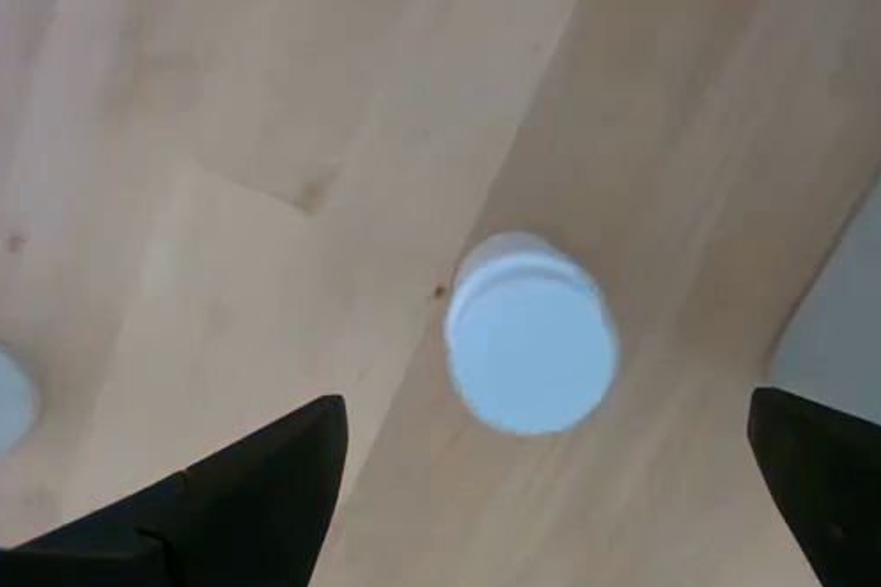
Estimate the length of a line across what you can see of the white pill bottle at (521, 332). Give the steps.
Real size: about 3.7 cm
Endpoints: (444, 332), (617, 332)
Size in the image = 617 - 444 = 173 px
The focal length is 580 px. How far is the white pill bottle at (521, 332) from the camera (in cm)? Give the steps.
Depth = focal length * real size / size in the image = 580 * 3.7 / 173 = 12.4 cm
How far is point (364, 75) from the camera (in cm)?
17.5
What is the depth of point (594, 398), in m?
0.12
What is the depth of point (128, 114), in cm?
17.6
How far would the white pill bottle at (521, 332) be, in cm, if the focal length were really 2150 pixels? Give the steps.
Depth = focal length * real size / size in the image = 2150 * 3.7 / 173 = 46.0 cm
